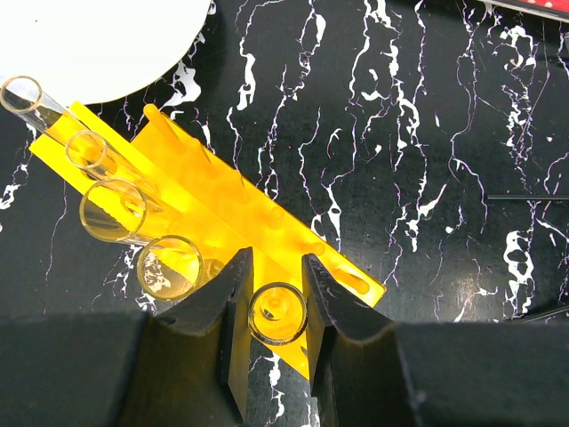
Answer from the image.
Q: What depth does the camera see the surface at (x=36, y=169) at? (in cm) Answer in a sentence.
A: Looking through the camera, the surface at (x=36, y=169) is about 28 cm away.
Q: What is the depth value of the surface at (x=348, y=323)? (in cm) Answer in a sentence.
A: The distance between the lens and the surface at (x=348, y=323) is 8 cm.
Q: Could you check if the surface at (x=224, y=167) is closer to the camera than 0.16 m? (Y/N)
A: N
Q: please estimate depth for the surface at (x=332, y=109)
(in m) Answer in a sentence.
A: The distance from the camera to the surface at (x=332, y=109) is 0.30 m.
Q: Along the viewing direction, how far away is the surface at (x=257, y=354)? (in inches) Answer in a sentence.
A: The z-distance from the camera to the surface at (x=257, y=354) is 11 in.
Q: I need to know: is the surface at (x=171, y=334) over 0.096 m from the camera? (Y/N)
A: N
